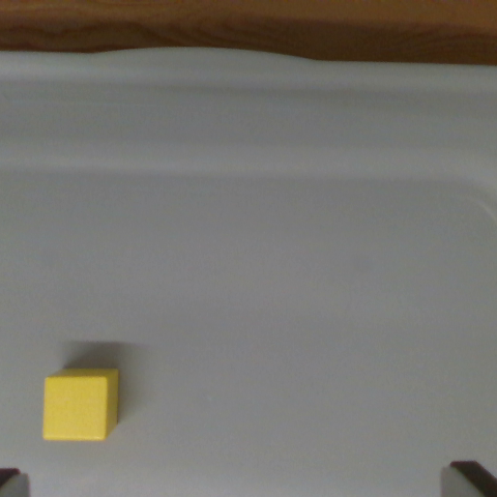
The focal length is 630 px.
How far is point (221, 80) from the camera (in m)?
0.437
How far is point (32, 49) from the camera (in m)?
0.499
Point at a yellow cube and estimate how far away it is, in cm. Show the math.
Position in the image: (82, 405)
Endpoints: (44, 404), (117, 404)
Span in the image = 117 - 44 = 73 px
Physical span: about 5.3 cm
Distance from the camera = focal length * physical span / span in the image = 630 * 5.3 / 73 = 45.7 cm
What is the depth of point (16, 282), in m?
0.490
